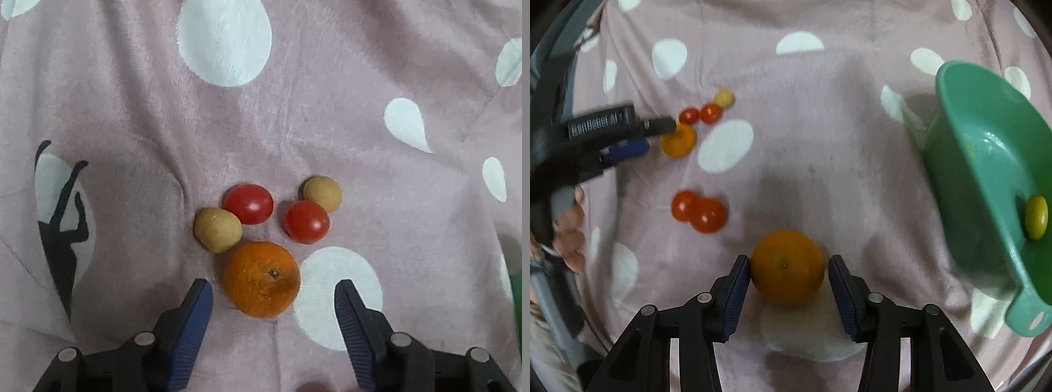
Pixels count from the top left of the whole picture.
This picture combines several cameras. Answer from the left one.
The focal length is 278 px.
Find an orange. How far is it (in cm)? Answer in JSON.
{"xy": [261, 279], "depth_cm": 13.2}
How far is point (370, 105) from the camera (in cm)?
22.0
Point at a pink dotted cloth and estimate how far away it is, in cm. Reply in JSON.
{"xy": [231, 124], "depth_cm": 16.0}
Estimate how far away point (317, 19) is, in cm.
16.9
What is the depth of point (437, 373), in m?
0.062
